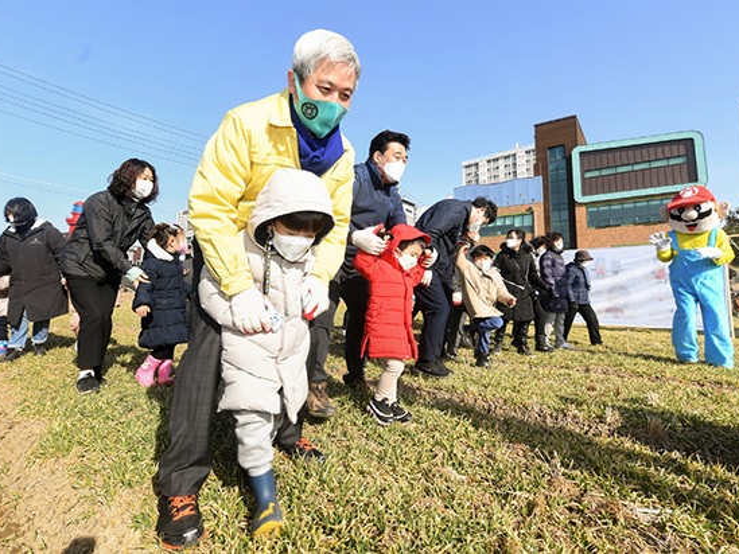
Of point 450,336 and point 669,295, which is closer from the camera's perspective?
point 450,336

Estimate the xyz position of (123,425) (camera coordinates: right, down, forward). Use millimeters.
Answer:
(-1702, 1026, 2731)

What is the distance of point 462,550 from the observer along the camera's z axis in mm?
1547

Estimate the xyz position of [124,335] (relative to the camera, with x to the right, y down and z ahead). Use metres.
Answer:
(-4.49, 1.07, 7.24)

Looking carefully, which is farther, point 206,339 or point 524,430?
point 524,430

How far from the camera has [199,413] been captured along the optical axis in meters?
1.68

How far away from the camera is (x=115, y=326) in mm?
8615

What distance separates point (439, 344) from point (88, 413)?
10.3 feet

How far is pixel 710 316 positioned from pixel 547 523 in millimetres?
5106

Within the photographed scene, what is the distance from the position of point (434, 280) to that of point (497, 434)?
74.1 inches

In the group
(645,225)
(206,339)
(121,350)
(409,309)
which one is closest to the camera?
(206,339)

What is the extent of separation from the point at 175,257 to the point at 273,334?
3.26 metres

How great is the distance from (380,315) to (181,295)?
241cm

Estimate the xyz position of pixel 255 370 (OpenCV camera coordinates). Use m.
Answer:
(-0.47, 0.39, 1.65)

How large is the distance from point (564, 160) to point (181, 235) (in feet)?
157

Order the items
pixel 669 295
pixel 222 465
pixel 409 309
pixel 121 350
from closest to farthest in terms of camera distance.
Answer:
pixel 222 465, pixel 409 309, pixel 121 350, pixel 669 295

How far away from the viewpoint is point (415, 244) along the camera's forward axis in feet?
10.7

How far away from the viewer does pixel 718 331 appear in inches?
205

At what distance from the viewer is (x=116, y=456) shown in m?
2.29

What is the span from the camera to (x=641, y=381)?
4301 mm

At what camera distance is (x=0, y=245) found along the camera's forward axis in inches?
211

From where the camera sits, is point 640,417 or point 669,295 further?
point 669,295

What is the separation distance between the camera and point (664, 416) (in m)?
2.99
